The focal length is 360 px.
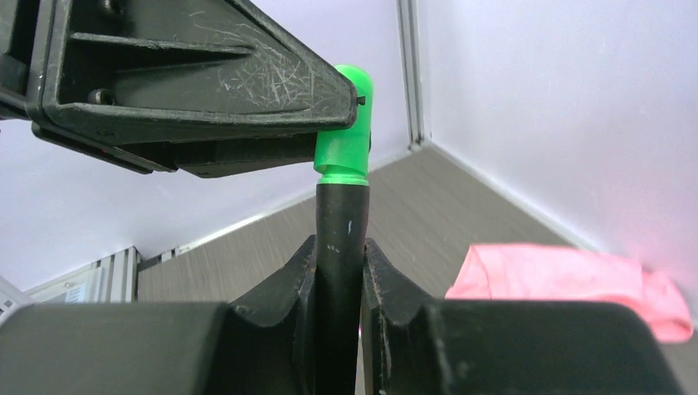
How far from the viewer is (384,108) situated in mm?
878

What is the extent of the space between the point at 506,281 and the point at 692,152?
0.263 meters

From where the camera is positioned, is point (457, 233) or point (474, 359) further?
point (457, 233)

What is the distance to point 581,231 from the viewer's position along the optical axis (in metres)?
0.582

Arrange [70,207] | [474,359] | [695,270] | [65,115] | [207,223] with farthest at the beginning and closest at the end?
[207,223]
[70,207]
[695,270]
[65,115]
[474,359]

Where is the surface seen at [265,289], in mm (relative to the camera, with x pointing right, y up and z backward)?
(-21, -23, -91)

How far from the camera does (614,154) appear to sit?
0.485 metres

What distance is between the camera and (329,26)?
2.366 feet

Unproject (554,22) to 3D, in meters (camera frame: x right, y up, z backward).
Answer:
(0.280, 0.238, -0.488)

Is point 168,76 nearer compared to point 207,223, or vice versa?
point 168,76

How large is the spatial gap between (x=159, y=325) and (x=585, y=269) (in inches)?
23.46

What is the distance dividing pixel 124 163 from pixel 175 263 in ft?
2.166

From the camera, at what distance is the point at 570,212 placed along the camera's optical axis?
23.31 inches

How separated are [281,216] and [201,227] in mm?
212

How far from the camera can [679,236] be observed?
0.451 meters

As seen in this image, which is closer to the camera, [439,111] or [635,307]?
[635,307]

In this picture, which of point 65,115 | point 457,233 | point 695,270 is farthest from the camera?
point 457,233

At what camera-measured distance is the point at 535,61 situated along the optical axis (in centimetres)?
53.9

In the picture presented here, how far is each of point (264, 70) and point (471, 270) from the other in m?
0.531

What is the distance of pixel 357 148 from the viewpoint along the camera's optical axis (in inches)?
4.41

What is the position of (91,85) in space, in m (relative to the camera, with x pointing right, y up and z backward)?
(-0.072, 0.031, -0.100)

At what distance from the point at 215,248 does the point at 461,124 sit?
0.579 m

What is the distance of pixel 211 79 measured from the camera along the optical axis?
10.0cm
